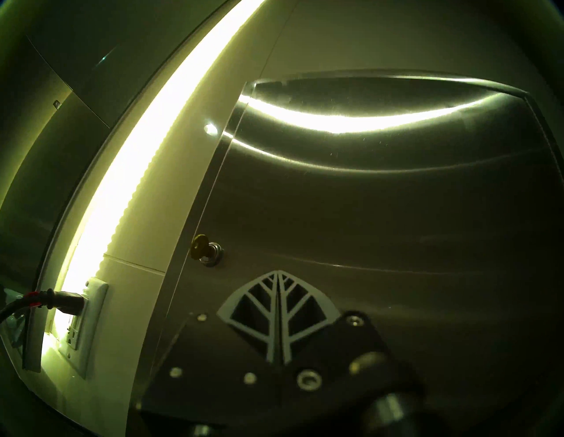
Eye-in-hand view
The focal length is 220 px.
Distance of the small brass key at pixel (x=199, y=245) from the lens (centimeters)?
17

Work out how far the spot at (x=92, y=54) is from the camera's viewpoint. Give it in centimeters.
62

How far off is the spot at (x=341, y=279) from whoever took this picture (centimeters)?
15

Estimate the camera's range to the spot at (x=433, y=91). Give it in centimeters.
22

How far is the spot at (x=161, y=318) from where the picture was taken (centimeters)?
18

